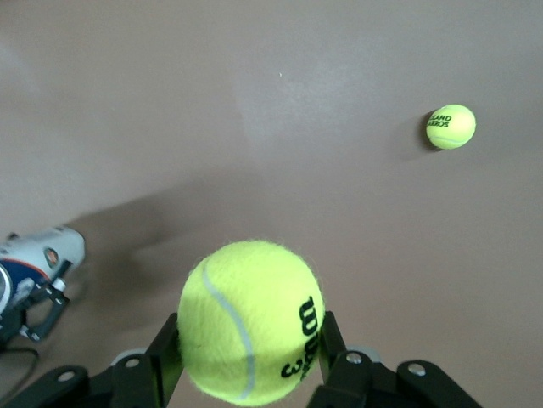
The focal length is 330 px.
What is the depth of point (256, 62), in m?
0.503
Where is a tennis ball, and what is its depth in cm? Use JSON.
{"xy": [251, 314], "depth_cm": 11.7}
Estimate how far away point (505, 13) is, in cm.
51.6
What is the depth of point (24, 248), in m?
0.392
